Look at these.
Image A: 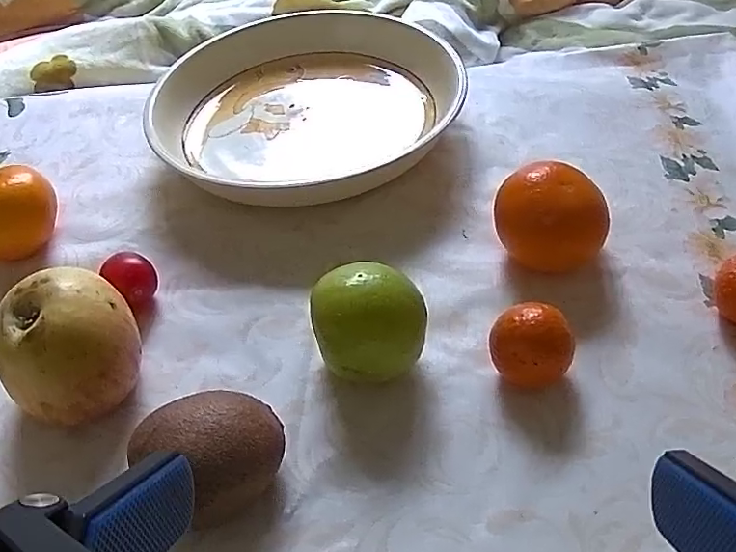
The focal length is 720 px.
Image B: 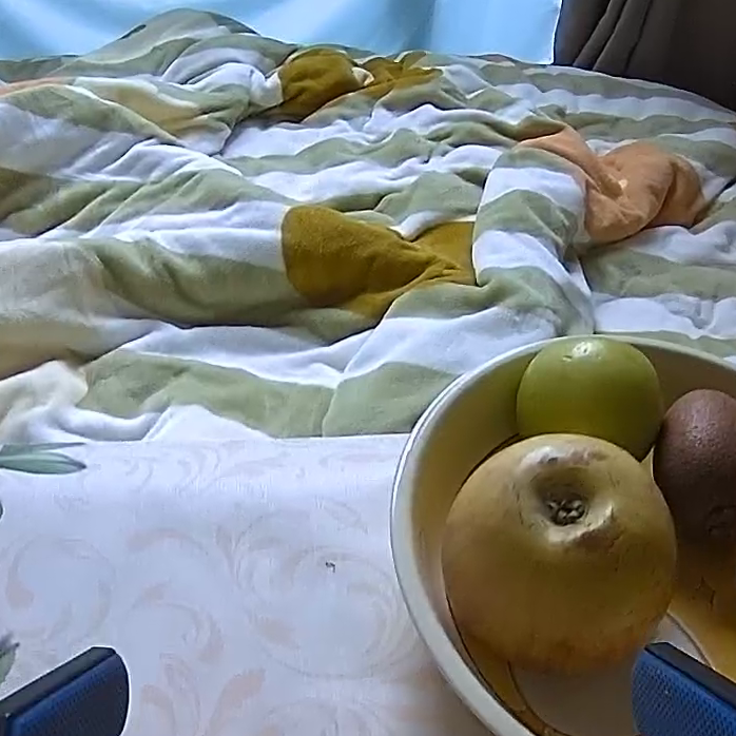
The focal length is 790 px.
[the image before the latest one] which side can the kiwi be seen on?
left
